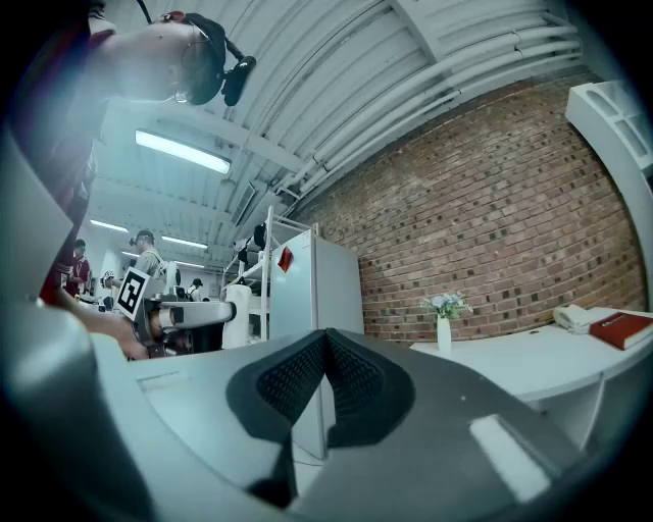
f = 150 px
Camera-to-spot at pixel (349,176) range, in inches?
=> 65 inches
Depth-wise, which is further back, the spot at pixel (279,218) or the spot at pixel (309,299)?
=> the spot at pixel (279,218)
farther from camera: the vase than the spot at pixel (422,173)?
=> no
